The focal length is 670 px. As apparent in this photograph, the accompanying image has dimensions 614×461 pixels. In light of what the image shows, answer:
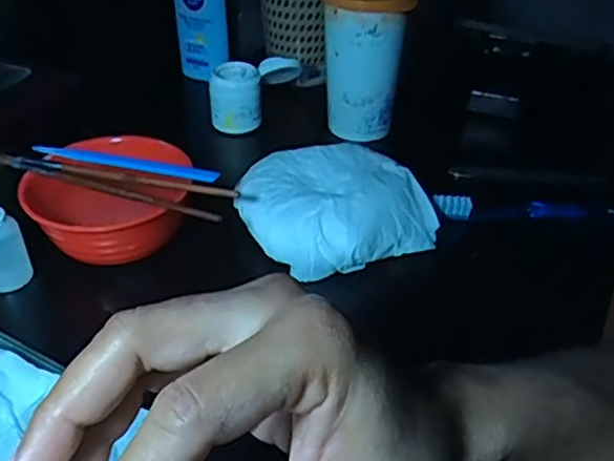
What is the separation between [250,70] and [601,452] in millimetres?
413

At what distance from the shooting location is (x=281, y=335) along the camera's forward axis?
0.188 metres

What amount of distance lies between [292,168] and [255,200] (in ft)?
0.150

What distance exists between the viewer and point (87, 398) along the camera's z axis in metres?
0.194

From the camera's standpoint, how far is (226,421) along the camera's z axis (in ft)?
0.580

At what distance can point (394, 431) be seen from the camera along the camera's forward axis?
0.655ft

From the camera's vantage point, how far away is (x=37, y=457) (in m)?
0.190

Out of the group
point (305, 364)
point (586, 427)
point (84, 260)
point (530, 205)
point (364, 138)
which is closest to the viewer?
point (305, 364)

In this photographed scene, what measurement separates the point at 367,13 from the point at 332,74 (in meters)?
0.064

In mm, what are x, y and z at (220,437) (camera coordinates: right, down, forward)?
(-23, 55, 177)

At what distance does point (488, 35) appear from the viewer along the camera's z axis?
64.7 centimetres

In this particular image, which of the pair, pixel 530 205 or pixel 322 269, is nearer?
pixel 322 269

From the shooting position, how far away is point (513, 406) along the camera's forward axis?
0.242 metres

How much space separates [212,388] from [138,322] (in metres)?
0.037

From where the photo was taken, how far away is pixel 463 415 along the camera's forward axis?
0.757 ft

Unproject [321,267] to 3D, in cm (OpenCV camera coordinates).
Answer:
(0.9, 2.4, 43.4)

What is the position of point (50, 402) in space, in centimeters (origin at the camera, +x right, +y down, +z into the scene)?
(-7.4, 5.0, 19.4)

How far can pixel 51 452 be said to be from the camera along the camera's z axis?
0.192m

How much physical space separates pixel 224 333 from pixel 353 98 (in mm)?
386

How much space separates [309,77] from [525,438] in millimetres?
490

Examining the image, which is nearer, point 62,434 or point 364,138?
point 62,434

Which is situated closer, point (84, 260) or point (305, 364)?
point (305, 364)

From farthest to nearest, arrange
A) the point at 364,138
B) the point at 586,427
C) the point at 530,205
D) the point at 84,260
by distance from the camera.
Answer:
the point at 364,138 > the point at 530,205 > the point at 84,260 > the point at 586,427
